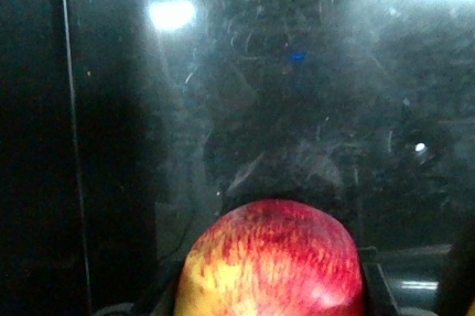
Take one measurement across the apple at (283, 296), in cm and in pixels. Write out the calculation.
Actual span ≈ 5.9 cm
Edge pixels: (176, 296), (363, 296)
Span in the image = 363 - 176 = 187 px
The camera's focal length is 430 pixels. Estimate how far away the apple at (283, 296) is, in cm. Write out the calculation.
Distance from the camera = focal length * actual span / span in the image = 430 * 5.9 / 187 = 13.6 cm
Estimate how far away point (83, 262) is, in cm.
19.9
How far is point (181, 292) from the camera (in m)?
0.135
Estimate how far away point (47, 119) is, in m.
0.170
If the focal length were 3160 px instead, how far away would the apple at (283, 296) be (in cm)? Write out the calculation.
Distance from the camera = focal length * actual span / span in the image = 3160 * 5.9 / 187 = 99.7 cm
